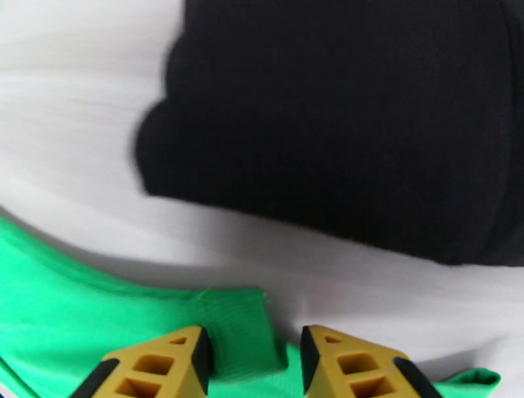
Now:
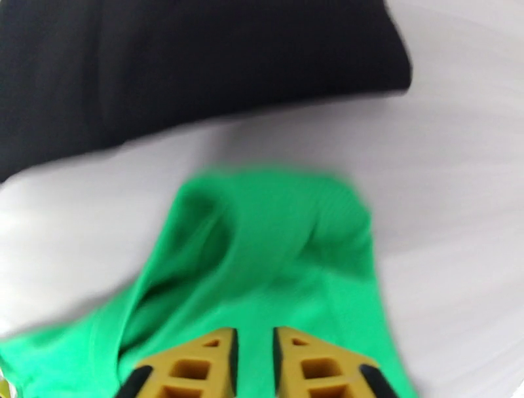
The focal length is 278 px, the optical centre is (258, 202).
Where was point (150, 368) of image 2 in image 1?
on the gripper
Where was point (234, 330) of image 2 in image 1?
on the gripper
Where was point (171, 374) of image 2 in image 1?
on the gripper
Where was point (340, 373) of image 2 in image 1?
on the gripper
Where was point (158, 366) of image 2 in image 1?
on the gripper
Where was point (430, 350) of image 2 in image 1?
out of view
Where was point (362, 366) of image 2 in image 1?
on the gripper
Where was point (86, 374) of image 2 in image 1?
out of view
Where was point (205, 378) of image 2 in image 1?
on the gripper
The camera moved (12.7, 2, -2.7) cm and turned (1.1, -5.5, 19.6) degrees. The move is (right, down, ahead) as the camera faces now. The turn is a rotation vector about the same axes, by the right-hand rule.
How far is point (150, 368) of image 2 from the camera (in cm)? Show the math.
In image 1: it moves with the camera, so can't triangulate
Estimated depth ≈ 5.9 cm
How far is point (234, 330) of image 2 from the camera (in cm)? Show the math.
In image 1: it moves with the camera, so can't triangulate
Estimated depth ≈ 8.4 cm
